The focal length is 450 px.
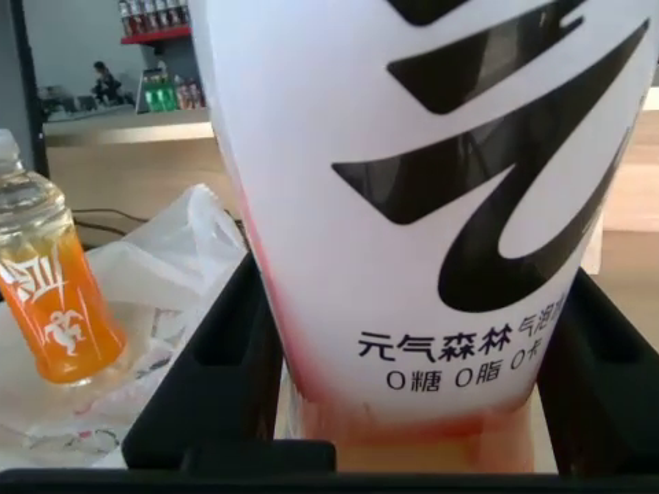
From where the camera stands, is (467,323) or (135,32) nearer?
(467,323)

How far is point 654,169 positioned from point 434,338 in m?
0.485

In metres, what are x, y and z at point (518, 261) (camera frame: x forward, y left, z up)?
(0.061, -0.027, -0.002)

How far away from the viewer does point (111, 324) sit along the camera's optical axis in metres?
0.404

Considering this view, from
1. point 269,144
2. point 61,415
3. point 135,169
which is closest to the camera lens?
point 269,144

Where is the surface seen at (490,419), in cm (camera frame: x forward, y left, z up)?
(8.3, -3.1, -3.3)

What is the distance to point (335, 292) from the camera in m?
0.066

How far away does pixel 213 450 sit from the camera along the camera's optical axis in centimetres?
6.4

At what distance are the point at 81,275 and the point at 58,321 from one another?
0.039 m

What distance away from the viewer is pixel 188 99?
2.183 metres

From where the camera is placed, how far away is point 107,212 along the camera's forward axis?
2.691ft

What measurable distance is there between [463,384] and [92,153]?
82.7cm

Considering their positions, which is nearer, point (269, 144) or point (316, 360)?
point (269, 144)

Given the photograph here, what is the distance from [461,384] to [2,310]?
0.429 metres

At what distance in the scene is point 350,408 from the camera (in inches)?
3.22

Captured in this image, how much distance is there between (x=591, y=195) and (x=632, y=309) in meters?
0.377

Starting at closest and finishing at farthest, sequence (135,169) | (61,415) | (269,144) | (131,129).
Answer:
(269,144), (61,415), (131,129), (135,169)

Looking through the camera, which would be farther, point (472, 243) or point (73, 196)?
point (73, 196)

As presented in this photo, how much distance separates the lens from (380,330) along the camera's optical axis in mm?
68

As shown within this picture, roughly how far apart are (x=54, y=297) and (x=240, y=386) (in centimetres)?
34.2

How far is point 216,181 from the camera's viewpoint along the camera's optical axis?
69.0 centimetres

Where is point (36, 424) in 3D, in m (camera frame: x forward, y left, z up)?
(0.358, 0.219, -0.134)

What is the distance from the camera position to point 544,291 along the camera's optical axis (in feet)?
0.221
